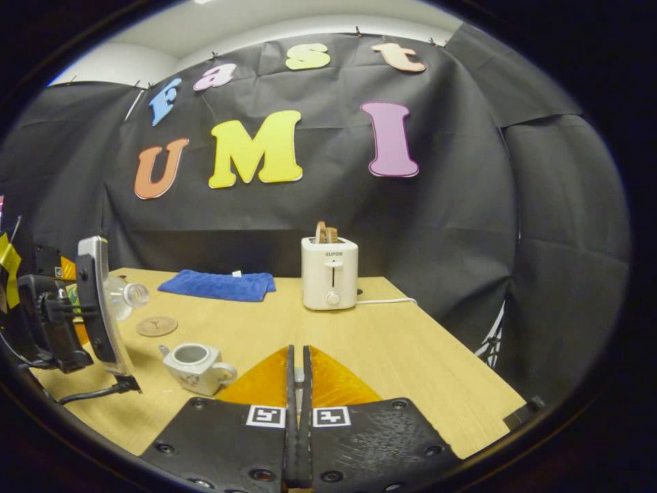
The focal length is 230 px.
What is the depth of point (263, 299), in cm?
59.1
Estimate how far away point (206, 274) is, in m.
0.77
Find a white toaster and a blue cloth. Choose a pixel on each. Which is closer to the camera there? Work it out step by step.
White toaster: pixel (329, 259), depth ≈ 47.9 cm
Blue cloth: pixel (220, 286), depth ≈ 65.4 cm
Depths: 47.9 < 65.4
Answer: white toaster
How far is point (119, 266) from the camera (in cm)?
103.0
